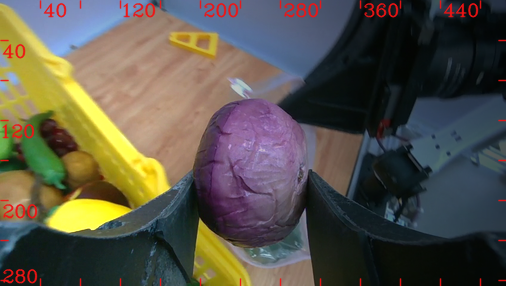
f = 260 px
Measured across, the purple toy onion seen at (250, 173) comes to 5.3 cm.
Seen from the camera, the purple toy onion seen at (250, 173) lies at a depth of 10.7 cm.
